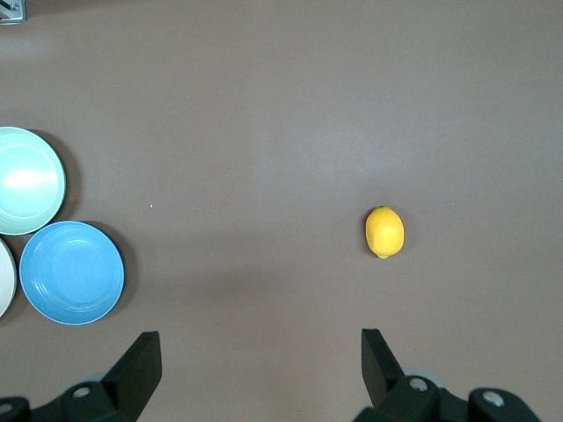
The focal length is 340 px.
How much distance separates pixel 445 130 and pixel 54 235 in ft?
2.444

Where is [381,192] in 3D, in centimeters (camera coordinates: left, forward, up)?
(-17.9, 62.4, 3.7)

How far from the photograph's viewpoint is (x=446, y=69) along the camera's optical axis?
60.2 centimetres

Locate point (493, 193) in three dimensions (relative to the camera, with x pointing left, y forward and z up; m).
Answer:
(-0.385, 0.619, 0.034)

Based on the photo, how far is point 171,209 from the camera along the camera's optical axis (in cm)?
63.6

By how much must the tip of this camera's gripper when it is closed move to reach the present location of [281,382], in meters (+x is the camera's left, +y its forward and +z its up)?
(-0.006, 0.496, -0.273)

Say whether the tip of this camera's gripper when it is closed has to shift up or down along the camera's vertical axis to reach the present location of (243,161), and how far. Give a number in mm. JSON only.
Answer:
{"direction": "up", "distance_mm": 153}

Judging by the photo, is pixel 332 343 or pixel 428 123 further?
pixel 332 343

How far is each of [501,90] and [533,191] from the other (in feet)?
0.632

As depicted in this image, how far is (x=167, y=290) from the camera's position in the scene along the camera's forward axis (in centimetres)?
64.9

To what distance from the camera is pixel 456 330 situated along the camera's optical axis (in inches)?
25.30

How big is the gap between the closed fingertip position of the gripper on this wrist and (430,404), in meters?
0.086

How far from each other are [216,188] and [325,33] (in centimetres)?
33.9

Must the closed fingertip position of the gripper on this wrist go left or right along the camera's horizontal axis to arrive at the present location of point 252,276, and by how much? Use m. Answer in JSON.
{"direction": "left", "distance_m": 0.049}

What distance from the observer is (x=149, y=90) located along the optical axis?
0.618 m

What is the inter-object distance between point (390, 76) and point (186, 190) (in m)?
0.422

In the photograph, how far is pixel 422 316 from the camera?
64.2cm

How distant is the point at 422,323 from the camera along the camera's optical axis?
0.643 meters

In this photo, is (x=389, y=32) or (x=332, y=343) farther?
(x=332, y=343)

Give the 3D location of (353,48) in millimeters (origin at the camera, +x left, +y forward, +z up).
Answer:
(-124, 603, 292)

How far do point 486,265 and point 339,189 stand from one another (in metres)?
0.311

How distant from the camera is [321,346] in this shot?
652 millimetres

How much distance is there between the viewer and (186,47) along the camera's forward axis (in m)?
0.610

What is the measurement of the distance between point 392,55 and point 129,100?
483 millimetres

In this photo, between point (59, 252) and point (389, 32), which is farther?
point (59, 252)
